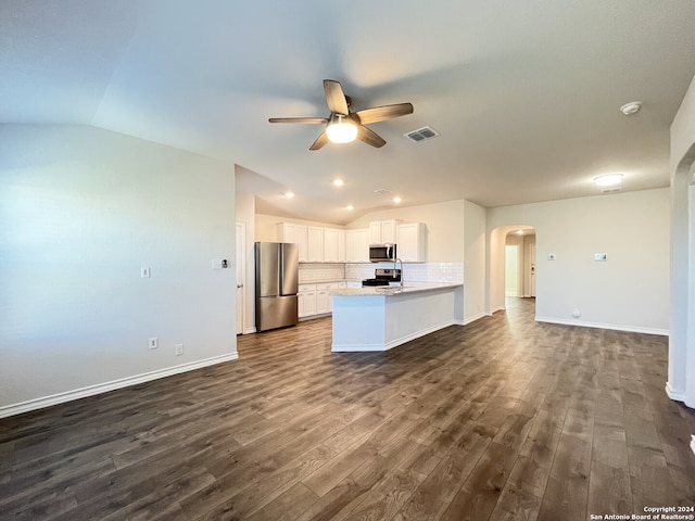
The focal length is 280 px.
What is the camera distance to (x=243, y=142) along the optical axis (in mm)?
3377

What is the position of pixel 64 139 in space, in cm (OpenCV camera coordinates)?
(-281, -120, 282)

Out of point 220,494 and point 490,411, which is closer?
point 220,494

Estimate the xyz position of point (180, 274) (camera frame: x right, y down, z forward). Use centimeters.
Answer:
(-208, 17, 355)

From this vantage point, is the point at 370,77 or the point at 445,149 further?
the point at 445,149

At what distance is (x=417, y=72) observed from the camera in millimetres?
2158

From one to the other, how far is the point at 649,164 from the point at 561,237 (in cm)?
242

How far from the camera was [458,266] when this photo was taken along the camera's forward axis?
6137mm

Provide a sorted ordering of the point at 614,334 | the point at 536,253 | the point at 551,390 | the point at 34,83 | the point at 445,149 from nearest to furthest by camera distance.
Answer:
the point at 34,83
the point at 551,390
the point at 445,149
the point at 614,334
the point at 536,253

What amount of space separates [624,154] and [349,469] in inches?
187

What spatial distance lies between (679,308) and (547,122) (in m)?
2.21

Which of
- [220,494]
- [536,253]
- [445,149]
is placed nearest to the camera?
[220,494]

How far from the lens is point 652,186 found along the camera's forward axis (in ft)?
16.5

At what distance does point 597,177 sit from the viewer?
4473 millimetres

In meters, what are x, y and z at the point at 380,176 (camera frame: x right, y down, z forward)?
(0.55, -1.39, 4.70)

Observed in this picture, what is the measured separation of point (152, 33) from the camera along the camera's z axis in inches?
70.3

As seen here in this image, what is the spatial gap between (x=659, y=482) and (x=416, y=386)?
5.86ft

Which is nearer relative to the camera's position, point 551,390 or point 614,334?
point 551,390

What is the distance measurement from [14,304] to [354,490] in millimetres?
3348

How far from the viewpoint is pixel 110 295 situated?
3062mm

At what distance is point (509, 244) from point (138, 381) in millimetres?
11880

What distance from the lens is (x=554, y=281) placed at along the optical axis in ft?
20.5

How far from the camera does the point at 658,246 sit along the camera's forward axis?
5.17 meters
